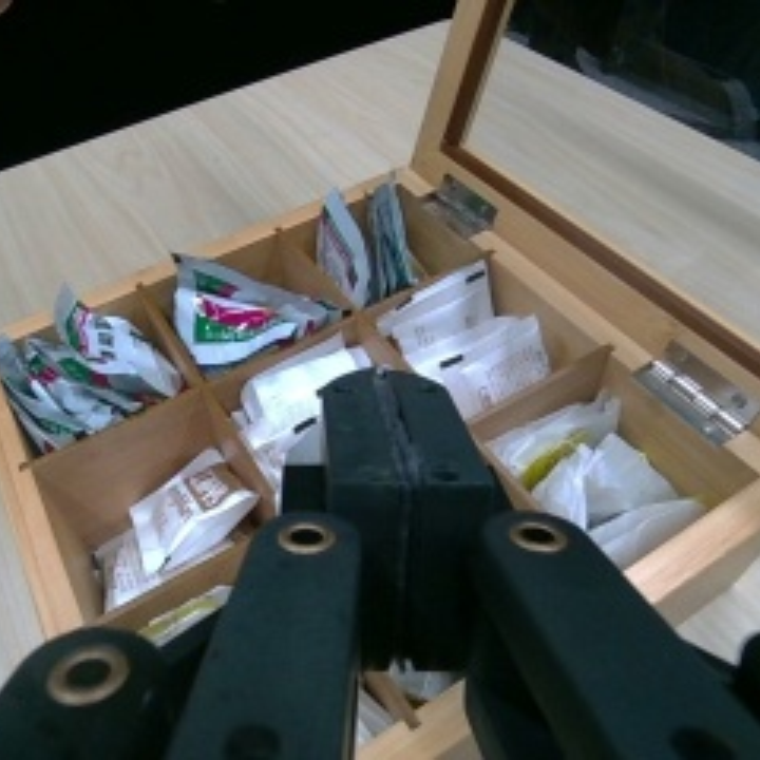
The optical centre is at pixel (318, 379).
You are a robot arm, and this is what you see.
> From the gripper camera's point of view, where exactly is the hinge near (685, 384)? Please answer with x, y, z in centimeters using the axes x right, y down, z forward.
(13.2, 0.2, 24.7)
